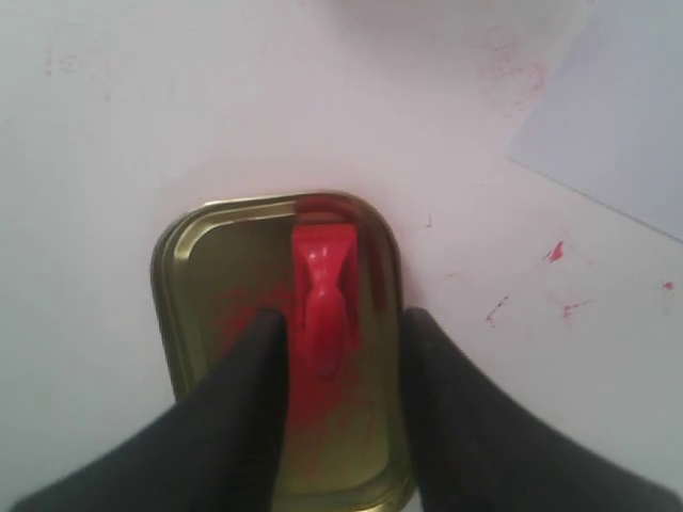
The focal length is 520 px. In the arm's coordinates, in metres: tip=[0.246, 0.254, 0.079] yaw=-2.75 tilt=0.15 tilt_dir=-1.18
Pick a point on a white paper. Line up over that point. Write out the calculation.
White paper: pixel (631, 128)
Going straight down, the gripper lands at: (336, 317)
Error right in the image ≈ 0.103 m
Error up in the image ≈ 0.056 m
Image right, in the arm's axes = (cos(yaw), sin(yaw)) = (cos(-2.75), sin(-2.75)) = (-0.924, -0.382)
Image up, in the arm's axes = (-sin(yaw), cos(yaw)) = (0.382, -0.924)
Move = error right · image right + error up · image up = 0.103 · (-0.924, -0.382) + 0.056 · (0.382, -0.924) = (-0.074, -0.091) m
New position = tip + move = (0.246, 0.254) + (-0.074, -0.091) = (0.172, 0.163) m
Length of the move = √((-0.074)² + (-0.091)²) = 0.117 m
Lined up to begin with (within 0.02 m)? 0.117 ≥ 0.02, so no
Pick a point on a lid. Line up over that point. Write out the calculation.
Lid: pixel (170, 278)
Going straight down, the gripper lands at: (336, 317)
Error right in the image ≈ -0.060 m
Error up in the image ≈ 0.000 m
Image right, in the arm's axes = (cos(yaw), sin(yaw)) = (cos(-2.75), sin(-2.75)) = (-0.924, -0.382)
Image up, in the arm's axes = (-sin(yaw), cos(yaw)) = (0.382, -0.924)
Move = error right · image right + error up · image up = -0.060 · (-0.924, -0.382) + 0.000 · (0.382, -0.924) = (0.055, 0.023) m
New position = tip + move = (0.246, 0.254) + (0.055, 0.023) = (0.301, 0.277) m
Length of the move = √(0.055² + 0.023²) = 0.060 m
Lined up to begin with (within 0.02 m)? 0.060 ≥ 0.02, so no
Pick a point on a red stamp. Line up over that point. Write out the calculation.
Red stamp: pixel (320, 287)
Going straight down, the gripper lands at: (336, 317)
Error right in the image ≈ -0.005 m
Error up in the image ≈ 0.009 m
Image right, in the arm's axes = (cos(yaw), sin(yaw)) = (cos(-2.75), sin(-2.75)) = (-0.924, -0.382)
Image up, in the arm's axes = (-sin(yaw), cos(yaw)) = (0.382, -0.924)
Move = error right · image right + error up · image up = -0.005 · (-0.924, -0.382) + 0.009 · (0.382, -0.924) = (0.008, -0.006) m
New position = tip + move = (0.246, 0.254) + (0.008, -0.006) = (0.254, 0.248) m
Length of the move = √(0.008² + (-0.006)²) = 0.010 m
Lined up to begin with (within 0.02 m)? 0.010 < 0.02, so yes
